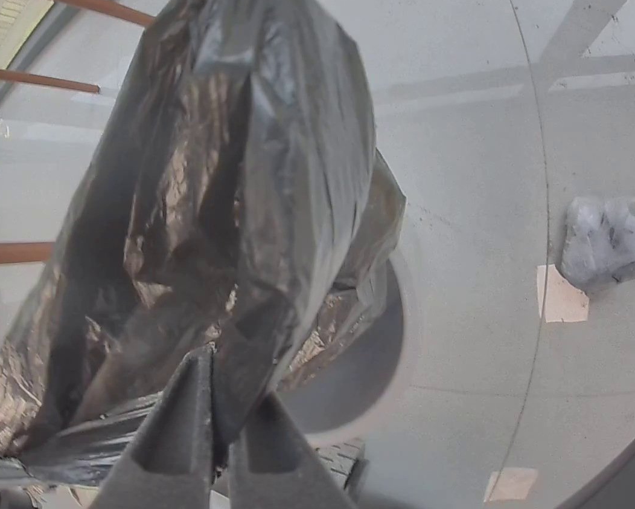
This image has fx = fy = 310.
How far is the surface at (x=442, y=93) from where the picture was taken? Answer in centimeters. Tell me briefly. Answer: Roughly 36.2 centimetres from the viewpoint.
If I'm looking through this camera, how far away is the surface at (x=23, y=124)? Answer in centimeters. Tell me briefly. Answer: 86.6 centimetres, roughly.
What depth does the camera see the surface at (x=437, y=289) at? Answer in centimeters. Answer in a sentence. Answer: I'd estimate 41.3 centimetres.
